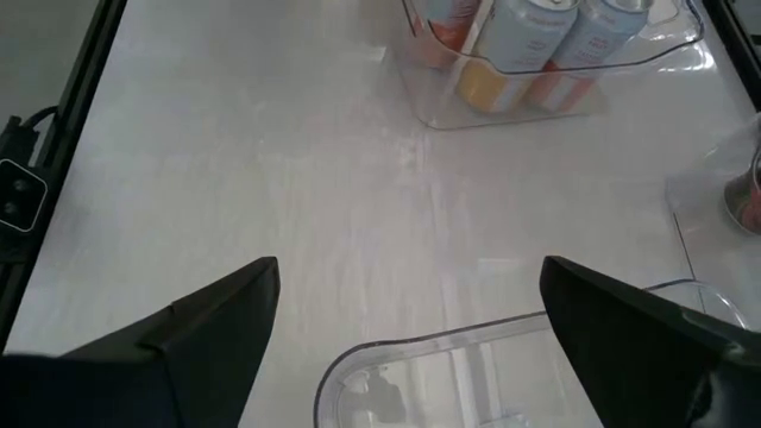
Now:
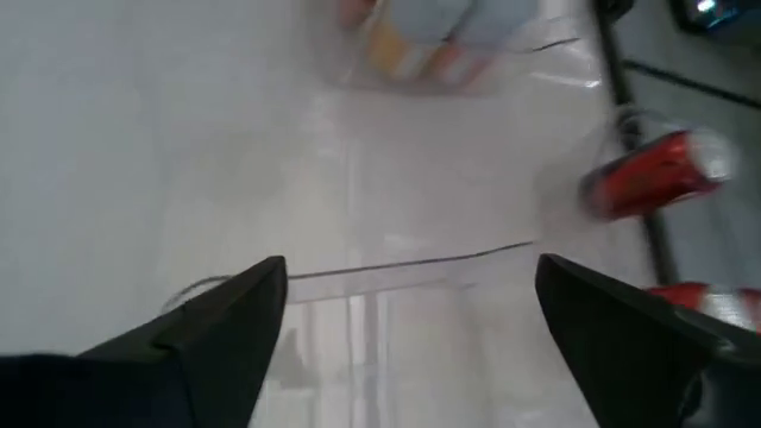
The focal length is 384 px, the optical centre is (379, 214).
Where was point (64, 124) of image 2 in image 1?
[205, 202]
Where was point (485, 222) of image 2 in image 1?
[611, 250]
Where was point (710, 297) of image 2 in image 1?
out of view
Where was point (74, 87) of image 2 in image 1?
[210, 169]
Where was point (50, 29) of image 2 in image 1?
[189, 123]
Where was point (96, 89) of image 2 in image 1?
[227, 168]
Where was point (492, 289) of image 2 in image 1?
hidden
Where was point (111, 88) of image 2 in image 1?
[238, 165]
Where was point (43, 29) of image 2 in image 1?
[184, 124]
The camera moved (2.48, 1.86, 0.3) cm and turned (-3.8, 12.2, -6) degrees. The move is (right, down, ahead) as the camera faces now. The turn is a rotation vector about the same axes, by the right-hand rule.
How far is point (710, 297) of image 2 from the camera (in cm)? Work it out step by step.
In image 1: out of view, so can't triangulate
Estimated depth ≈ 28.6 cm
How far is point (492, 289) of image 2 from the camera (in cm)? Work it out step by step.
In image 1: hidden, so can't triangulate
Estimated depth ≈ 37.4 cm
